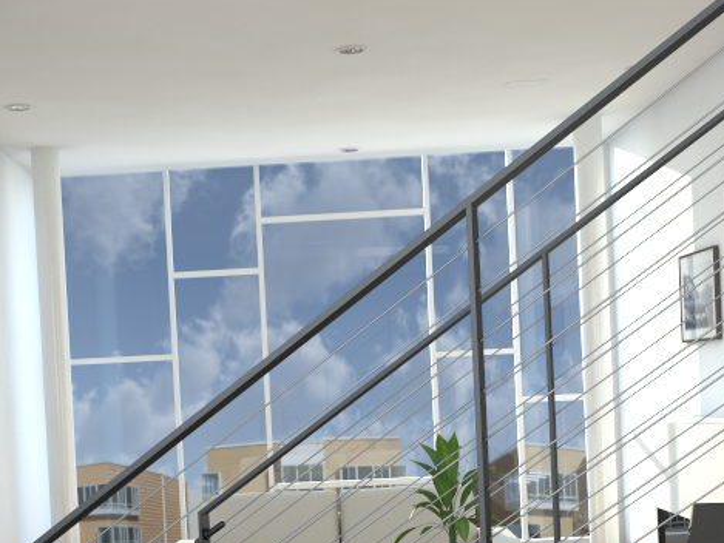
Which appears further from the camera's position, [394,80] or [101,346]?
[101,346]

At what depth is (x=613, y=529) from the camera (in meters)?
7.20

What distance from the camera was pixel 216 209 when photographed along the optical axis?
8297 mm

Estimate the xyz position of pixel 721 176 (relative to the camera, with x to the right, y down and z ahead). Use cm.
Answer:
(155, -40, 621)

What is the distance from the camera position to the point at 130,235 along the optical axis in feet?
27.1

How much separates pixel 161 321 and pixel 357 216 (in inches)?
52.6

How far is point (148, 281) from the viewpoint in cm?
825

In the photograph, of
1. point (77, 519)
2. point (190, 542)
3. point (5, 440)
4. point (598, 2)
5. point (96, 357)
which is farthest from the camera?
point (96, 357)

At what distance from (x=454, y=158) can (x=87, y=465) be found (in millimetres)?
2883

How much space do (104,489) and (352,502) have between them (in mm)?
4575

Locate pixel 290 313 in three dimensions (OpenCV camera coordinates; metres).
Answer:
(-0.43, 0.26, 8.27)

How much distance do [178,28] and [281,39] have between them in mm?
451

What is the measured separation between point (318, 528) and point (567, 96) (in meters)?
2.40

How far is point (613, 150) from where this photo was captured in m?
8.23

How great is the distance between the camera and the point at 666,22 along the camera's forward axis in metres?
5.52

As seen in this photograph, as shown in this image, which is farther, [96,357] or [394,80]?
[96,357]

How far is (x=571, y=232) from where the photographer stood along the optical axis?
2.69m

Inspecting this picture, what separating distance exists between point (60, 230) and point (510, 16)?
3.00m

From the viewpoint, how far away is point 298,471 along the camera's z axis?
26.9ft

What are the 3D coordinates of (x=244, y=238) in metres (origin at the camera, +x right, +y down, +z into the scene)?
(-0.71, -0.20, 8.30)

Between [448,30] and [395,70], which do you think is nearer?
[448,30]

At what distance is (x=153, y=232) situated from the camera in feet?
27.2

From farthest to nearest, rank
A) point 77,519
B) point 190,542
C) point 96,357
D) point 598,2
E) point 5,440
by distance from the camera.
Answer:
point 96,357
point 5,440
point 190,542
point 598,2
point 77,519
